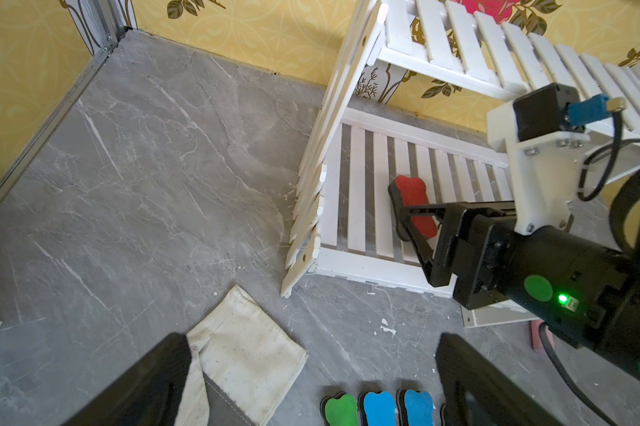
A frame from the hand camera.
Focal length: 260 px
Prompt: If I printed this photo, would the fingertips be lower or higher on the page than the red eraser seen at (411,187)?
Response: In the photo, the fingertips appear lower than the red eraser seen at (411,187).

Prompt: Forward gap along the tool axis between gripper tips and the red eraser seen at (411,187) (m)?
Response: 0.230 metres more.

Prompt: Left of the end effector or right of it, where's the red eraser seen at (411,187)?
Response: The red eraser seen at (411,187)? right.

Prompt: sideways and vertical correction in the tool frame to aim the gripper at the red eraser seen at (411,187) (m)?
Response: Move the gripper 0.124 metres to the right and 0.045 metres down.

